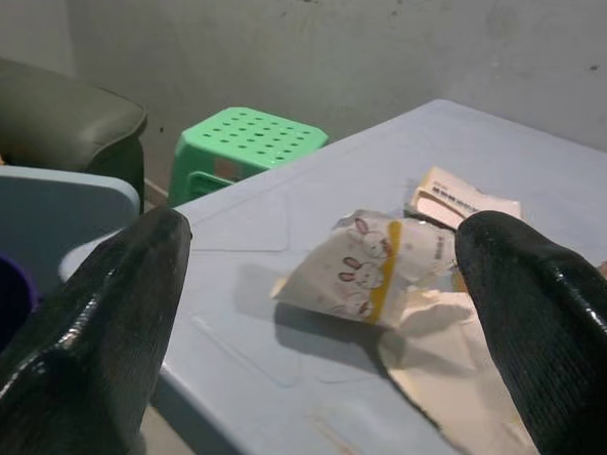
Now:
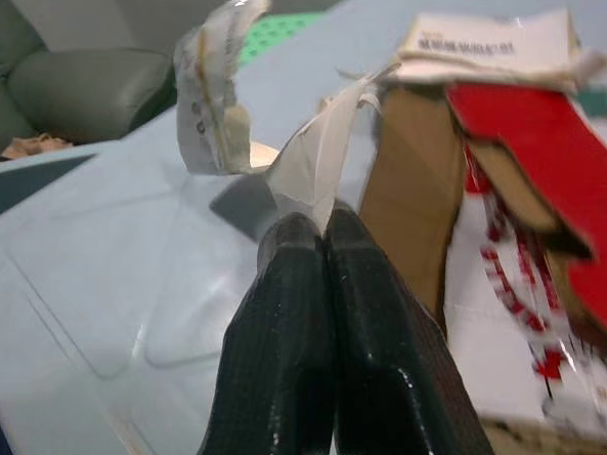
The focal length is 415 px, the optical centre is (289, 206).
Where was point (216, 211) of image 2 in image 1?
hidden
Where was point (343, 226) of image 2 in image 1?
on the gripper
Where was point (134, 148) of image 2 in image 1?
[226, 209]
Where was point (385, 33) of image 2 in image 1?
[394, 169]
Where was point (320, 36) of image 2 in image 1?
[346, 156]
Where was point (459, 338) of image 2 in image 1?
hidden
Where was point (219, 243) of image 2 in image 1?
hidden
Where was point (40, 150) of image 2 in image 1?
out of view
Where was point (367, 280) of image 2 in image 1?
on the gripper
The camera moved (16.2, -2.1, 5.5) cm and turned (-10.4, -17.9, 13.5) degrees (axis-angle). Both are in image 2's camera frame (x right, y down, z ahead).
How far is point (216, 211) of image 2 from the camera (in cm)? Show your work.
Same point in image 1: hidden, so can't triangulate
Estimated depth ≈ 22.6 cm
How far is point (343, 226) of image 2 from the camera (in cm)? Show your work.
Same point in image 1: it moves with the camera, so can't triangulate
Estimated depth ≈ 8.6 cm
